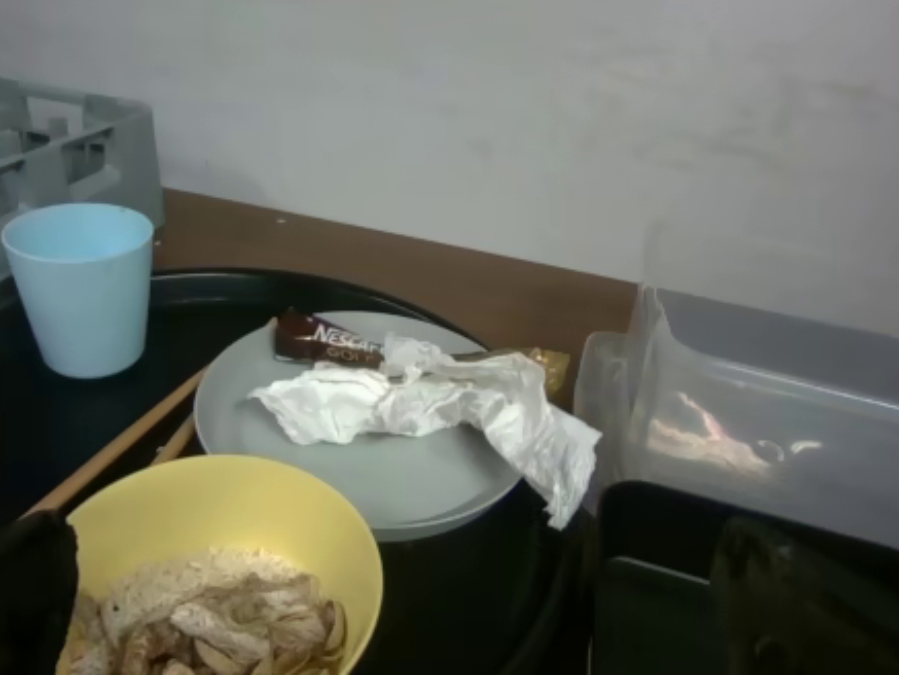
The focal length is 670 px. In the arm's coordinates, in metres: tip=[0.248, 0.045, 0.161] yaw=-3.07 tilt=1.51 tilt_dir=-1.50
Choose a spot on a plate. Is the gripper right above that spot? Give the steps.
Plate: pixel (422, 482)
Spot straight below the gripper: below the image
Offset right in the image: about 0.032 m
Offset up in the image: about 0.194 m
Image right, in the arm's axes = (cos(yaw), sin(yaw)) = (cos(-3.07), sin(-3.07)) = (-0.997, -0.072)
Image up, in the arm's axes = (-sin(yaw), cos(yaw)) = (0.072, -0.997)
Move = offset right * image right + offset up * image up = 0.032 * (-0.997, -0.072) + 0.194 * (0.072, -0.997) = (-0.018, -0.196) m
Goal = tip + move = (0.248, 0.045) + (-0.018, -0.196) = (0.230, -0.151) m
Distance to move = sqrt((-0.018)^2 + (-0.196)^2) = 0.197 m
Lined up (within 0.02 m)? 0.197 >= 0.02, so no
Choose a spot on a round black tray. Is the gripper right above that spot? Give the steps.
Round black tray: pixel (476, 581)
Spot straight below the gripper: below the image
Offset right in the image: about 0.055 m
Offset up in the image: about 0.136 m
Image right, in the arm's axes = (cos(yaw), sin(yaw)) = (cos(-3.07), sin(-3.07)) = (-0.997, -0.072)
Image up, in the arm's axes = (-sin(yaw), cos(yaw)) = (0.072, -0.997)
Move = offset right * image right + offset up * image up = 0.055 * (-0.997, -0.072) + 0.136 * (0.072, -0.997) = (-0.045, -0.140) m
Goal = tip + move = (0.248, 0.045) + (-0.045, -0.140) = (0.203, -0.095) m
Distance to move = sqrt((-0.045)^2 + (-0.140)^2) = 0.147 m
Lined up (within 0.02 m)? 0.147 >= 0.02, so no
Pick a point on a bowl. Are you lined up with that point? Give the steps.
Bowl: pixel (198, 503)
Spot straight below the gripper: below the image
Offset right in the image: about -0.067 m
Offset up in the image: about 0.136 m
Image right, in the arm's axes = (cos(yaw), sin(yaw)) = (cos(-3.07), sin(-3.07)) = (-0.997, -0.072)
Image up, in the arm's axes = (-sin(yaw), cos(yaw)) = (0.072, -0.997)
Move = offset right * image right + offset up * image up = -0.067 * (-0.997, -0.072) + 0.136 * (0.072, -0.997) = (0.077, -0.131) m
Goal = tip + move = (0.248, 0.045) + (0.077, -0.131) = (0.325, -0.086) m
Distance to move = sqrt(0.077^2 + (-0.131)^2) = 0.152 m
Lined up (within 0.02 m)? 0.152 >= 0.02, so no
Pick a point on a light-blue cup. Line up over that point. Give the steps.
Light-blue cup: pixel (75, 243)
Spot straight below the gripper: below the image
Offset right in the image: about -0.182 m
Offset up in the image: about 0.299 m
Image right, in the arm's axes = (cos(yaw), sin(yaw)) = (cos(-3.07), sin(-3.07)) = (-0.997, -0.072)
Image up, in the arm's axes = (-sin(yaw), cos(yaw)) = (0.072, -0.997)
Move = offset right * image right + offset up * image up = -0.182 * (-0.997, -0.072) + 0.299 * (0.072, -0.997) = (0.203, -0.285) m
Goal = tip + move = (0.248, 0.045) + (0.203, -0.285) = (0.451, -0.240) m
Distance to move = sqrt(0.203^2 + (-0.285)^2) = 0.350 m
Lined up already (within 0.02 m)? 0.350 >= 0.02, so no
